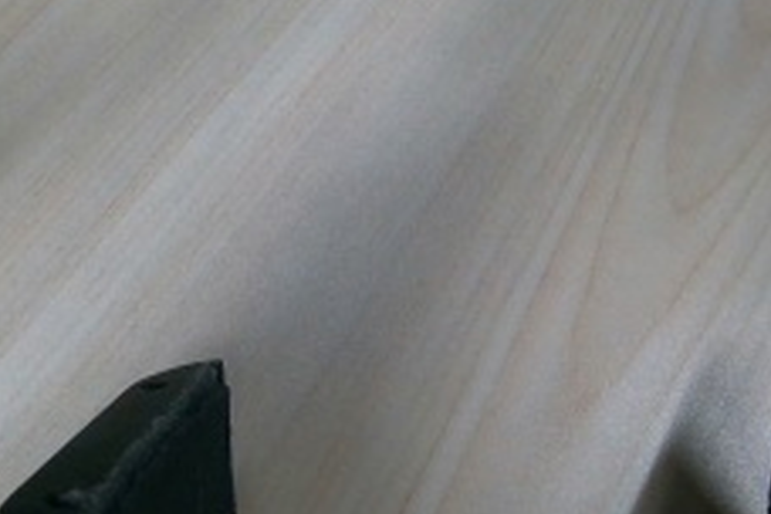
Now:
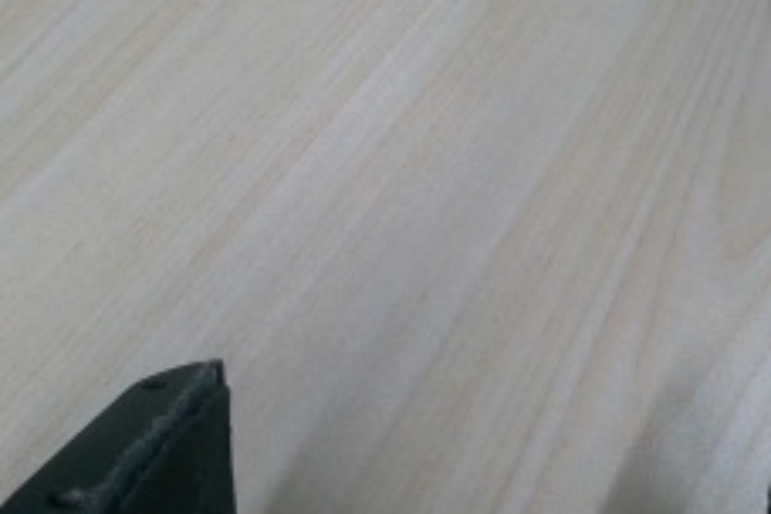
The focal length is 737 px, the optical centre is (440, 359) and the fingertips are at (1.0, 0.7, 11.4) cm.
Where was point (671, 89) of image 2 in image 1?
[619, 31]
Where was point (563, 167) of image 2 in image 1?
[499, 117]
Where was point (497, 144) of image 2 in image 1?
[428, 93]
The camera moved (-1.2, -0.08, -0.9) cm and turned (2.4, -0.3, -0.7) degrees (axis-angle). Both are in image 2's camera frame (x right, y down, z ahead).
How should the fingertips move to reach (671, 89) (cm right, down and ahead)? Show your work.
In image 1: (619, 31)
Lens distortion: small
With the camera's turn undone = (619, 31) rotated by (-2.4, 0.3, 0.7) degrees = (624, 69)
Shift in x = 624 − 671 = -47 px
Pixels from centre = 624 − 440 = 184 px
Depth = (focal length × move right − pixels from centre × move ahead) / shift = (737 × (-1.2) − 184 × (-0.9)) / (-47) = (-884.4 − (-165.6)) / (-47) = -718.8 / (-47) = 15.3 cm
Right of the camera = (x − centre x) × depth / focal length = (671 − 440) × 15.3 / 737 = 4.8 cm
Down from the camera = (y − centre y) × depth / focal length = (89 − 359) × 15.3 / 737 = -5.6 cm
Offset = (right, down, depth) − fingertips = (4.8, -5.6, 15.3) − (1.0, 0.7, 11.4) = (3.8, -6.3, 3.9) cm
Is that point where the fingertips would close? no
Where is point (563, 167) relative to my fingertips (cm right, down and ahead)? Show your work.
In image 1: (499, 117)
Lens distortion: small
With the camera's turn undone = (499, 117) rotated by (-2.4, 0.3, 0.7) degrees = (505, 151)
Shift in x = 505 − 563 = -58 px
Pixels from centre = 505 − 440 = 65 px
Depth = (focal length × move right − pixels from centre × move ahead) / shift = (737 × (-1.2) − 65 × (-0.9)) / (-58) = (-884.4 − (-58.5)) / (-58) = -825.9 / (-58) = 14.2 cm
Right of the camera = (x − centre x) × depth / focal length = (563 − 440) × 14.2 / 737 = 2.4 cm
Down from the camera = (y − centre y) × depth / focal length = (167 − 359) × 14.2 / 737 = -3.7 cm
Offset = (right, down, depth) − fingertips = (2.4, -3.7, 14.2) − (1.0, 0.7, 11.4) = (1.4, -4.4, 2.8) cm
Is that point where the fingertips would close? no
